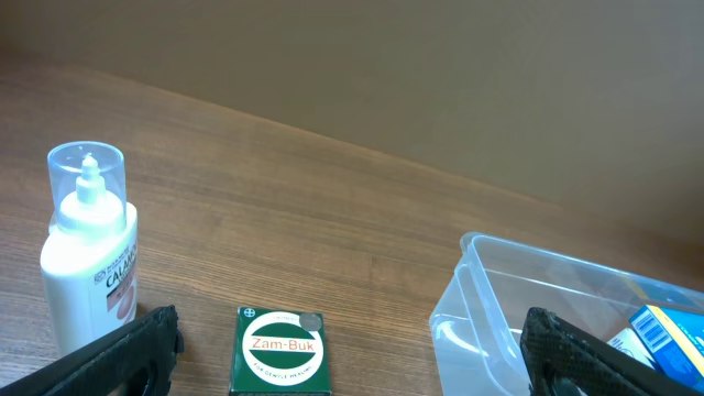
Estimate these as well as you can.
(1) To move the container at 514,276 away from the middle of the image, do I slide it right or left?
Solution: right
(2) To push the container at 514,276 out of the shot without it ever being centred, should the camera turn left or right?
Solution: left
